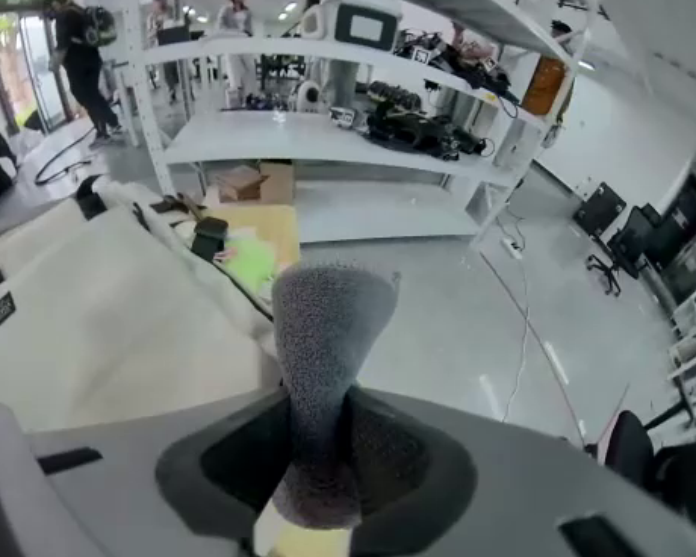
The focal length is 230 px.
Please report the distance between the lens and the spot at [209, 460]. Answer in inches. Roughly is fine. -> 2 in.
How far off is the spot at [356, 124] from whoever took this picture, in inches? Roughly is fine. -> 41 in.
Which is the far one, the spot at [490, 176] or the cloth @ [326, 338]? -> The spot at [490, 176].
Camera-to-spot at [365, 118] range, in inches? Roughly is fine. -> 41 in.
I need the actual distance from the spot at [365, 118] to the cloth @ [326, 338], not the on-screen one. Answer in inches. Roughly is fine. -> 50 in.
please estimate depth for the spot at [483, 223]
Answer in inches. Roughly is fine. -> 63 in.
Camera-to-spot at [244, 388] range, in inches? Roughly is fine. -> 5 in.
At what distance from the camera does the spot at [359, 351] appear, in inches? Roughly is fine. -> 4 in.
